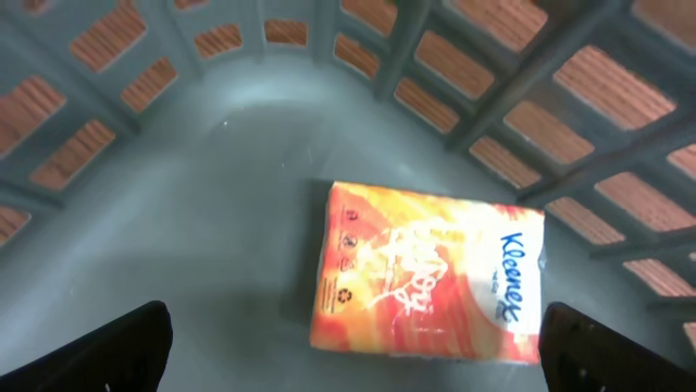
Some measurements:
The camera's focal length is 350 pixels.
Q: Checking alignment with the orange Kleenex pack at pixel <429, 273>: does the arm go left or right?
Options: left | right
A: right
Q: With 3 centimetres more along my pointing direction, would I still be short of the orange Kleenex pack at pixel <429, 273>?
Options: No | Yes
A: No
